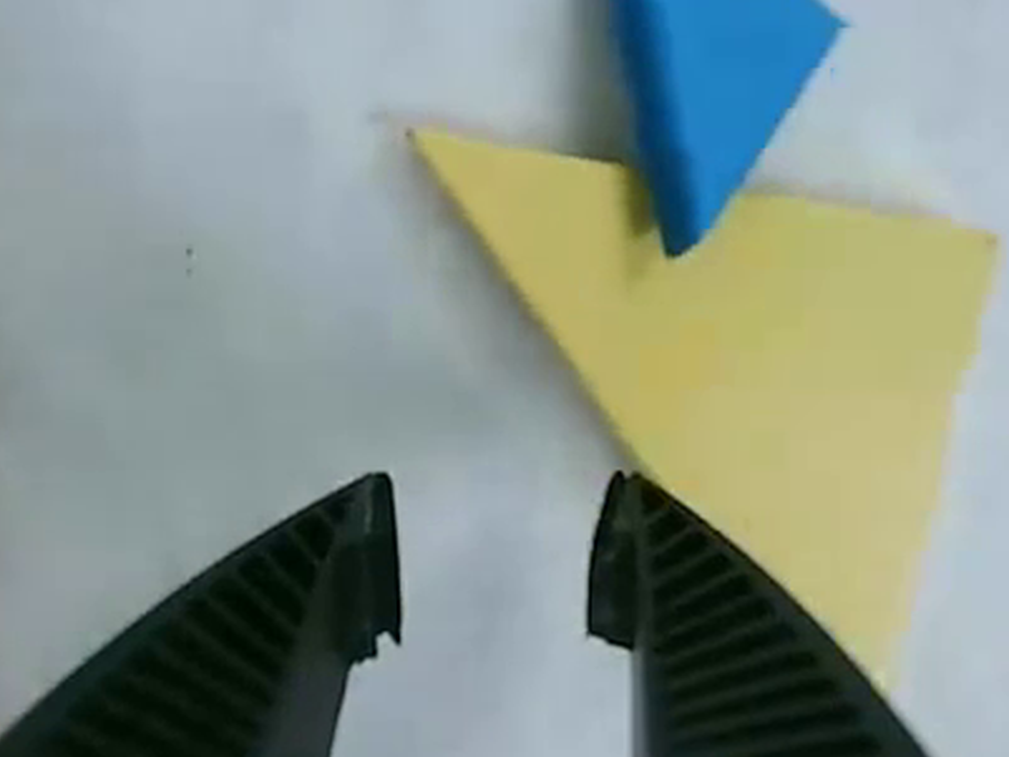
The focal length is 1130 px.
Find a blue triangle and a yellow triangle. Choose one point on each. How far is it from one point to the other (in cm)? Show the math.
Blue triangle: at (705, 33), depth ~ 13.0 cm
Yellow triangle: at (756, 338), depth ~ 14.1 cm
Gap in the image plane ~ 3.6 cm
Depth gap = 14.1 - 13.0 = 1.1 cm
Distance = sqrt(gap in the image plane**2 + depth gap**2) = sqrt(3.6**2 + 1.1**2) = 3.8 cm
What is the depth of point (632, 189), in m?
0.14
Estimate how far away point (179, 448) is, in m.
0.15
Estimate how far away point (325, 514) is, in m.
0.12
